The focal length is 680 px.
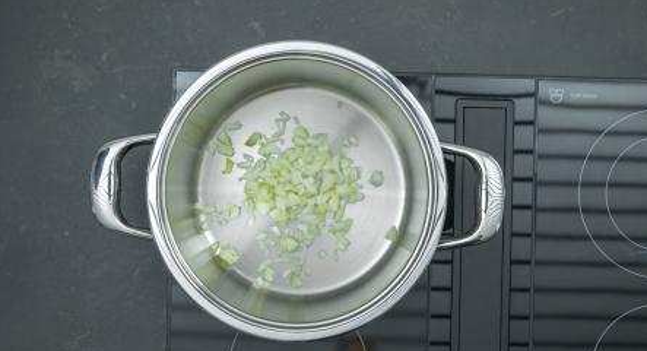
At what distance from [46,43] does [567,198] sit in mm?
742

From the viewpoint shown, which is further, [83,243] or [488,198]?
[83,243]

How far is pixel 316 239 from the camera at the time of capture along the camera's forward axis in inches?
35.4

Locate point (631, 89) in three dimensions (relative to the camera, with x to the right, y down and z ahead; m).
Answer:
(0.41, -0.11, 0.90)

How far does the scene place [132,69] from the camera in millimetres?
961

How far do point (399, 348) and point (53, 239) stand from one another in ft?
1.65

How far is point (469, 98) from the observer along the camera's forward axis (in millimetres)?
867

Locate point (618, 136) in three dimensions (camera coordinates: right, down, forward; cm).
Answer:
(39, -5, 90)

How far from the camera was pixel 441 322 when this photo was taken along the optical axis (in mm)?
859

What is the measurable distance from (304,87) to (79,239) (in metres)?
0.38

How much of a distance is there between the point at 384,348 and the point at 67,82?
568 mm

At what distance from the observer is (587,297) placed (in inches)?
35.0

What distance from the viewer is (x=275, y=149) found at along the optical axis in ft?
2.94

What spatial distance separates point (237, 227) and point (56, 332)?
307 mm

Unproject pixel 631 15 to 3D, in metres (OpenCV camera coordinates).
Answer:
(0.44, -0.23, 0.97)

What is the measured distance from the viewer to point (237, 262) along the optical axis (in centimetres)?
91

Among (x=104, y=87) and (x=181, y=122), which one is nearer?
(x=181, y=122)

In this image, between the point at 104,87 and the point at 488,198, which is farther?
the point at 104,87

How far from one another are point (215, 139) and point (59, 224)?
0.26m

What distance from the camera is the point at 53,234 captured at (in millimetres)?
963

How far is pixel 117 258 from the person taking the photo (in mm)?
965
